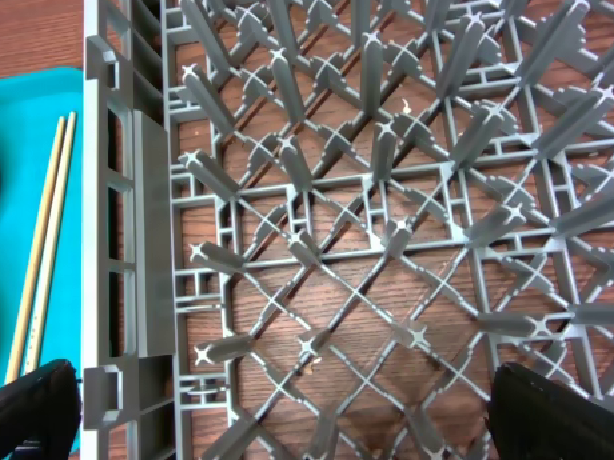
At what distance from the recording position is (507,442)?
0.091 metres

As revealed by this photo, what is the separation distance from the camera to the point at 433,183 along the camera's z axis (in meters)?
0.300

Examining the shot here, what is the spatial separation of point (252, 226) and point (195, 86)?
10.5 centimetres

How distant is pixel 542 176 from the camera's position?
0.287 meters

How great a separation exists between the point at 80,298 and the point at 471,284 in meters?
0.281

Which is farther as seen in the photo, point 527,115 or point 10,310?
point 10,310

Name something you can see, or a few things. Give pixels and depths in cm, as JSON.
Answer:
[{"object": "chopsticks", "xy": [47, 242], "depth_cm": 32.7}]

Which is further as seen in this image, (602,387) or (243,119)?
(243,119)

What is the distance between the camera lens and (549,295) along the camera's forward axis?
10.67 inches

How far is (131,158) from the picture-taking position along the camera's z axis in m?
0.270

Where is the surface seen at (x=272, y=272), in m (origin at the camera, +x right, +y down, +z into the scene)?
(-0.024, 0.030, 0.303)

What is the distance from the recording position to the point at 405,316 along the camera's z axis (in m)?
0.290

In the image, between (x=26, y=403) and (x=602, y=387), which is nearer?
(x=26, y=403)

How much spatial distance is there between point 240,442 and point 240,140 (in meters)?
0.207

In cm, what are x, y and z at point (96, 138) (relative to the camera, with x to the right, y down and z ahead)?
(-11.7, -5.1, 23.4)

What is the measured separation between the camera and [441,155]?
0.974 ft

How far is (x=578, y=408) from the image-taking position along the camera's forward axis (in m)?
0.073

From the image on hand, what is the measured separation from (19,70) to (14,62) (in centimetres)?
1.1
